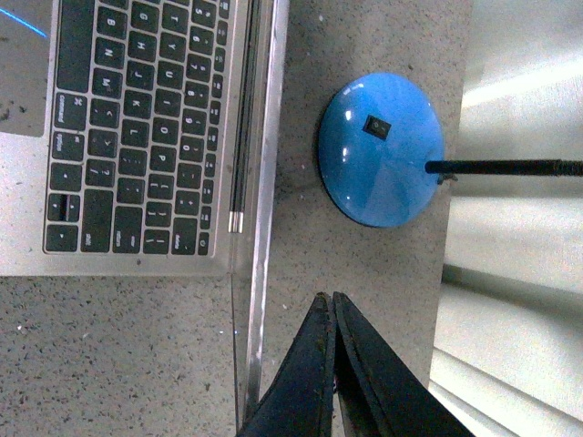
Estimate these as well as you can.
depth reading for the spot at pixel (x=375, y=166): 31 centimetres.
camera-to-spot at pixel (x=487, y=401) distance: 33 centimetres.
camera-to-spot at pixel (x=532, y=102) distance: 31 centimetres.
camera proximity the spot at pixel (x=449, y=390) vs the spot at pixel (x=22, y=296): The spot at pixel (x=22, y=296).
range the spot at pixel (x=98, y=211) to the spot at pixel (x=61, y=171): 3 centimetres.
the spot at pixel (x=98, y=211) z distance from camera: 23 centimetres.
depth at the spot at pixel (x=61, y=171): 22 centimetres.
